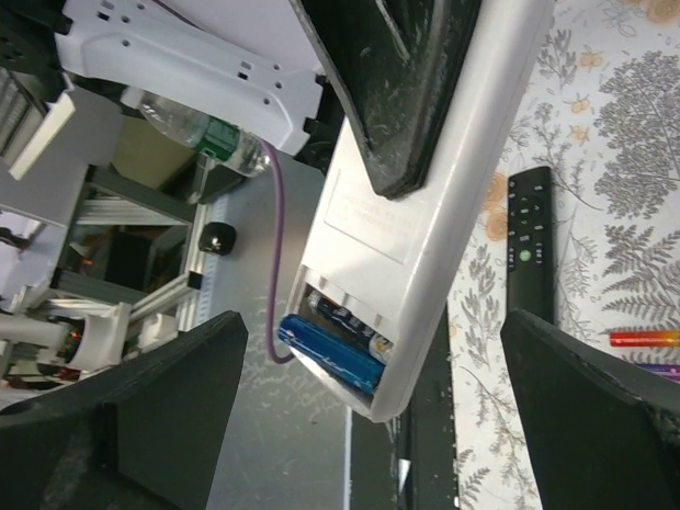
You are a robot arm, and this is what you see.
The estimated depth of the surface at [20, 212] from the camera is 2076 millimeters.
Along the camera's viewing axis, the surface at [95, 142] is 2313 millimeters out.
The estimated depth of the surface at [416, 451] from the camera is 405 millimeters.
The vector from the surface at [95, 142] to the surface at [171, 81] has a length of 2208 millimeters.
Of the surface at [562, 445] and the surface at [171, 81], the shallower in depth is the surface at [562, 445].
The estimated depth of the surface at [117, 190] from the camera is 2365 millimeters.
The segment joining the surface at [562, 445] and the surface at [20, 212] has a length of 2422 millimeters.
